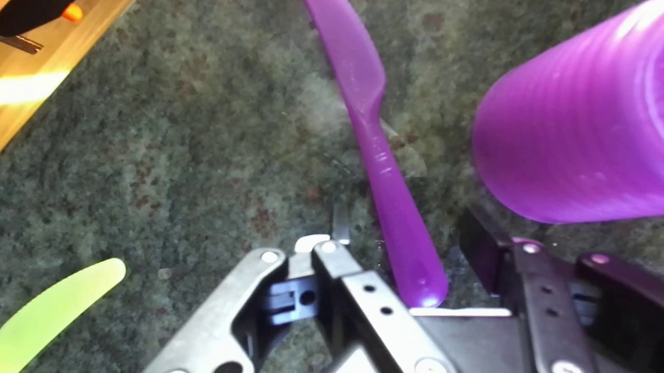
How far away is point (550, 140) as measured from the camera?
0.116 metres

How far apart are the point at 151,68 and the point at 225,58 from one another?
3.7 centimetres

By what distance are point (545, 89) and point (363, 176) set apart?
0.083m

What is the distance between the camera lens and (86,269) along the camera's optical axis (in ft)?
0.610

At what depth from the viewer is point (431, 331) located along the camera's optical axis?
8.7 cm

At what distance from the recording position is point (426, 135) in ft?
0.585

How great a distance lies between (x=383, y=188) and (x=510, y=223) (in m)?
0.061

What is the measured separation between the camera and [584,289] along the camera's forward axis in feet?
0.374

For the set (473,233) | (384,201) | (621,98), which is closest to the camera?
(621,98)

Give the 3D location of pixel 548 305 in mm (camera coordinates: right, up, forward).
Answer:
(51, -28, 91)

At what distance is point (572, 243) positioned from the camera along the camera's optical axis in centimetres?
17.3

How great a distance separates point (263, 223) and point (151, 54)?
100mm

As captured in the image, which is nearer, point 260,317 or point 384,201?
point 260,317

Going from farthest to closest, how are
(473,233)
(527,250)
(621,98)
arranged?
(473,233)
(527,250)
(621,98)

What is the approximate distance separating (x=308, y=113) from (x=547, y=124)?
0.337ft

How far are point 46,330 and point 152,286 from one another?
0.056 m

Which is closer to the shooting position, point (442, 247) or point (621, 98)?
point (621, 98)

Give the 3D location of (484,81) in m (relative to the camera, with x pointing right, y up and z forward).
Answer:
(0.070, 0.050, 0.177)

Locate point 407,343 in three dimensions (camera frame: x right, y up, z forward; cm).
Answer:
(1.4, -3.1, 7.5)

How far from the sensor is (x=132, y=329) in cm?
18.5

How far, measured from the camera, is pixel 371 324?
0.272ft

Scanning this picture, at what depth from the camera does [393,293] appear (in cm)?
9.4

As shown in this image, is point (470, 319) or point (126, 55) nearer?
point (470, 319)
